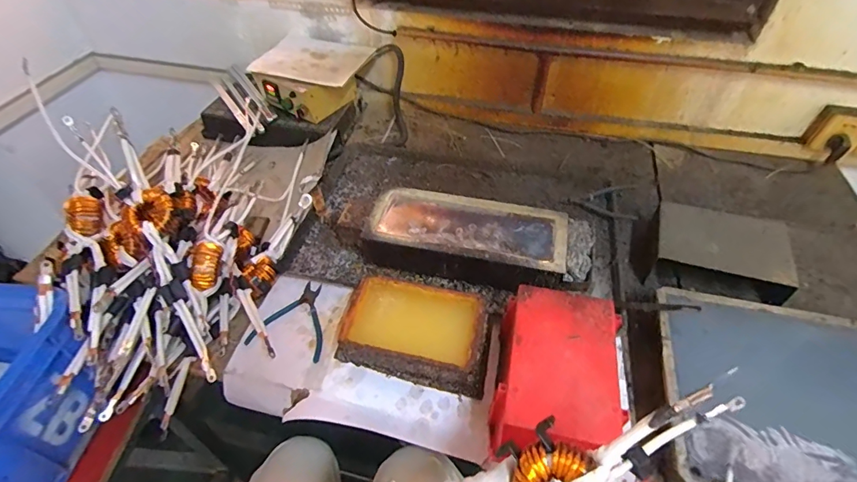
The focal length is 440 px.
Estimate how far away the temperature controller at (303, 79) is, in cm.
106.4
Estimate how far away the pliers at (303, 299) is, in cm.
72.6
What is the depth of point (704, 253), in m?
0.742
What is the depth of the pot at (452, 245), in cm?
77.5
